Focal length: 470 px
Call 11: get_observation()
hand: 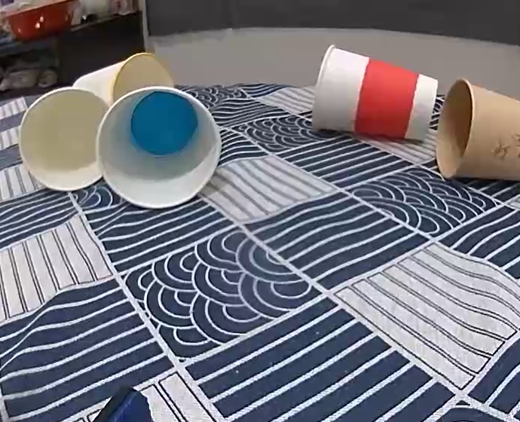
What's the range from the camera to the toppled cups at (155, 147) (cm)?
33.6cm
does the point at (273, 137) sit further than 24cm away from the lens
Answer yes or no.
yes
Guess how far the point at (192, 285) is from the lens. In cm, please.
21.6cm
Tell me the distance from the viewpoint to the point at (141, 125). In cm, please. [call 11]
32.4cm
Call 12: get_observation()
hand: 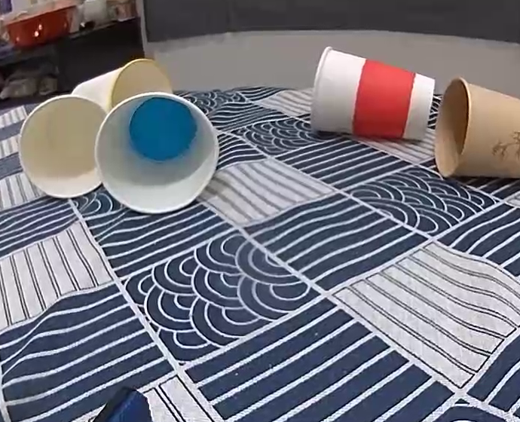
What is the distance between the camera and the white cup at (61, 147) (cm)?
32.1cm
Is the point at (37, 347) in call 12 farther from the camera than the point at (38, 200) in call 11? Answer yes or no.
no
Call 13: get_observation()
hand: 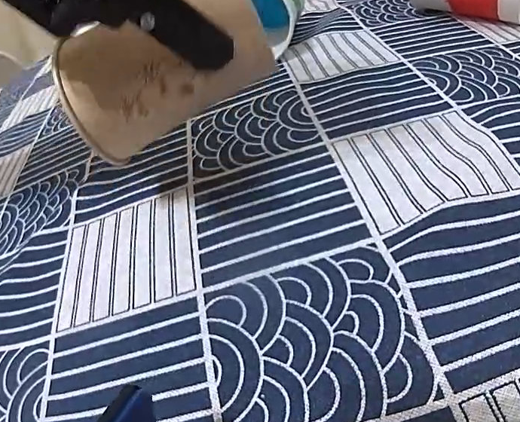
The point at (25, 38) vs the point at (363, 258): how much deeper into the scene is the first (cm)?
103.2cm
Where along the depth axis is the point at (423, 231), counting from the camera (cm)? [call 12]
24.3cm
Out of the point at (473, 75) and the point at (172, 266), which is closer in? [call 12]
the point at (172, 266)
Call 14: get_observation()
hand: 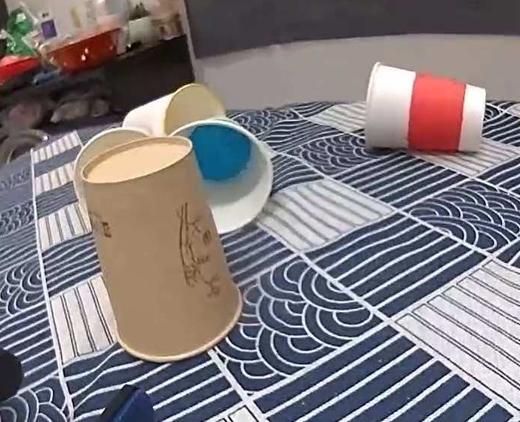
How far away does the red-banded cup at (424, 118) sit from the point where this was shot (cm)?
33.0cm
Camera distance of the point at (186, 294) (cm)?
19.8cm
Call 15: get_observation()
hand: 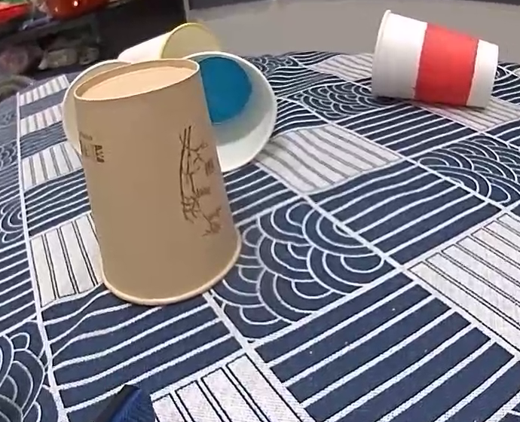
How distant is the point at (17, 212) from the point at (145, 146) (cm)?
17.9cm
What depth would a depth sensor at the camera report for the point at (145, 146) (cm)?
16.2cm
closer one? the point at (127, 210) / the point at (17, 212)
the point at (127, 210)
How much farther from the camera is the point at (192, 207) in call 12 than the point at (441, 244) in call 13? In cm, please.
12.5cm
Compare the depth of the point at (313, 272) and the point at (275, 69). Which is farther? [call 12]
the point at (275, 69)
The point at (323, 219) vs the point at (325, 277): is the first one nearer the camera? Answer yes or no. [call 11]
no
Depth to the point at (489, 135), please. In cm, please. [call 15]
28.7cm
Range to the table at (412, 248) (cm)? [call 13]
16.7cm
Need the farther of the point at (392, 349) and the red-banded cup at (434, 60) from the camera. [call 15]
the red-banded cup at (434, 60)
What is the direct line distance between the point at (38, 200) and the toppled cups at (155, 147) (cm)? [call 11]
9.6cm
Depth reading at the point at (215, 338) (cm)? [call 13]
16.4cm
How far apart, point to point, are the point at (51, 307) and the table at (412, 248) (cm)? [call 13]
16.4cm
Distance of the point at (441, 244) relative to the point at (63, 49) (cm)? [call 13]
17.2cm
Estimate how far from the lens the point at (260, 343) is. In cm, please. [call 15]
16.5cm
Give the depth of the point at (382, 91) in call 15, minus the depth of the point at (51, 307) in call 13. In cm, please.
13.8cm
